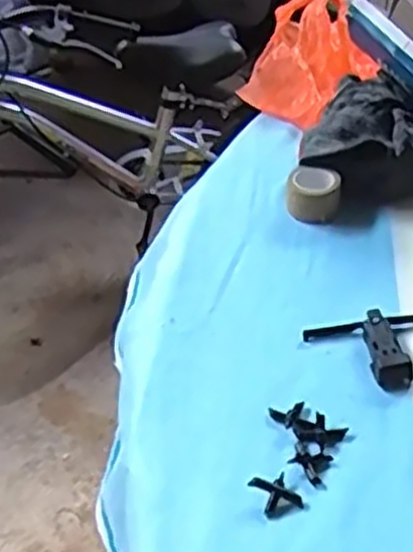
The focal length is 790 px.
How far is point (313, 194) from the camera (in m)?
0.540
